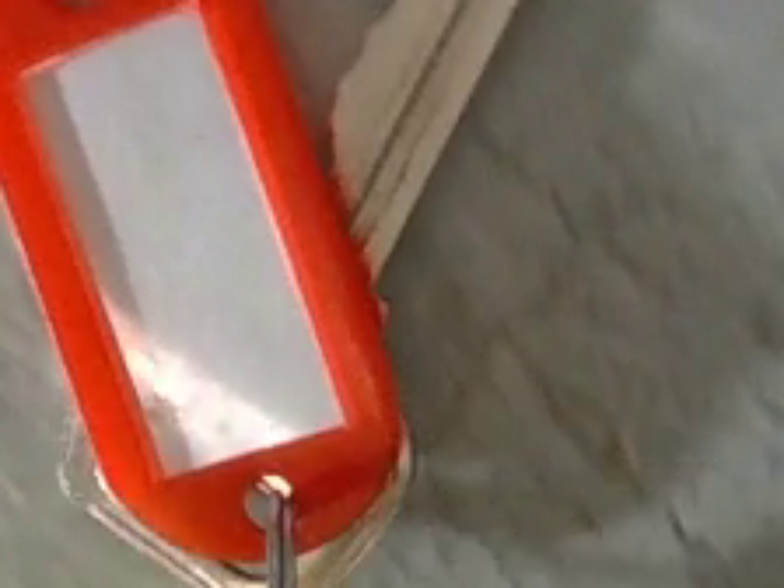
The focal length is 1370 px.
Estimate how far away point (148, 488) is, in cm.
9.6
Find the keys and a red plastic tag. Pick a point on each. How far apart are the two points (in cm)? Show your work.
Keys: at (446, 50), depth ≈ 9.2 cm
Red plastic tag: at (180, 222), depth ≈ 9.3 cm
Offset in the image plane ≈ 2.1 cm
Depth offset = 9.3 − 9.2 = 0.1 cm
Distance = √(offset in the image plane² + depth offset²) = √(2.1² + 0.1²) = 2.1 cm
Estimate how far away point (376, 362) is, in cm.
9.2
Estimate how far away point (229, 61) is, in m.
0.09
